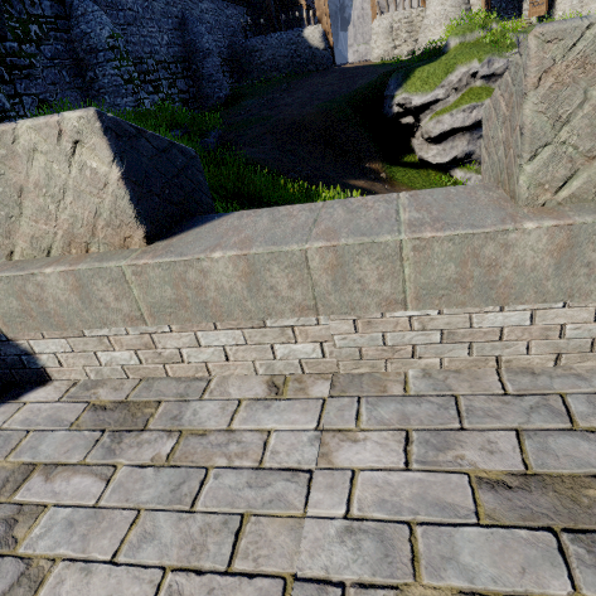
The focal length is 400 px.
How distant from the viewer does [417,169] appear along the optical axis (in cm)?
1891

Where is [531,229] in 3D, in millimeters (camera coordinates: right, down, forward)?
(1333, -391, 2199)

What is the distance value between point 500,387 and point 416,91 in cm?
1754

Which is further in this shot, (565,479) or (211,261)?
(211,261)

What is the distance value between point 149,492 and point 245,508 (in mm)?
628

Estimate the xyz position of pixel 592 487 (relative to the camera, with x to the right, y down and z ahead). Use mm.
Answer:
(1477, 942, 1964)

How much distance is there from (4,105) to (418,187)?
14.9 m

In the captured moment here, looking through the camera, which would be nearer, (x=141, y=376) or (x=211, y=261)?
(x=211, y=261)

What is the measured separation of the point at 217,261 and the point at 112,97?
1843cm

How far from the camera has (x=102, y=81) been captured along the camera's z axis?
56.3ft

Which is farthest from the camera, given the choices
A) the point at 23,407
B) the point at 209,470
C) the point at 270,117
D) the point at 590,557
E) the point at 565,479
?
the point at 270,117

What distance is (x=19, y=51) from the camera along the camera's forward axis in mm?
14328

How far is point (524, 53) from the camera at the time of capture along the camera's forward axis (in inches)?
80.9

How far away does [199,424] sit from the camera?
2.90 meters

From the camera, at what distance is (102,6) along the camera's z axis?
18.3 m

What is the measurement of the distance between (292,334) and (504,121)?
6.76 feet

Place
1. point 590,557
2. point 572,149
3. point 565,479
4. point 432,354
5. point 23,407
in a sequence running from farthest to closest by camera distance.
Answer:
point 23,407
point 432,354
point 572,149
point 565,479
point 590,557

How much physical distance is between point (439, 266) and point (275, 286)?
108cm

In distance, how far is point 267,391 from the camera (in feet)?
10.0

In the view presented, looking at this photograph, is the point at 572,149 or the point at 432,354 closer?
the point at 572,149

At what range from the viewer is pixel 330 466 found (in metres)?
2.36

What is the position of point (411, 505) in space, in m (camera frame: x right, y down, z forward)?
(0.58, 1.06, 2.08)

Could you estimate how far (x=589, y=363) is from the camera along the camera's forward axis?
102 inches
